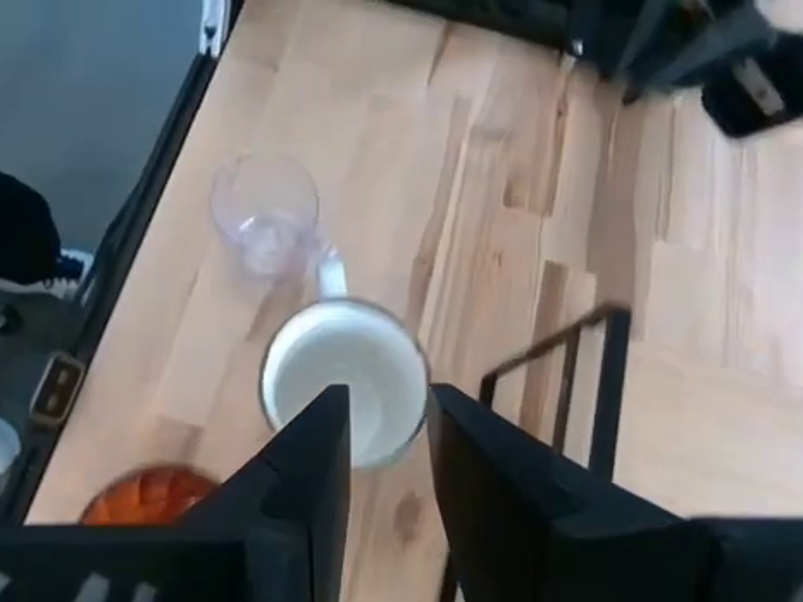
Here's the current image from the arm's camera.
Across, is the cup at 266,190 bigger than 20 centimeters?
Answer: No.
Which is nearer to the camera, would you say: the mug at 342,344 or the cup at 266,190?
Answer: The mug.
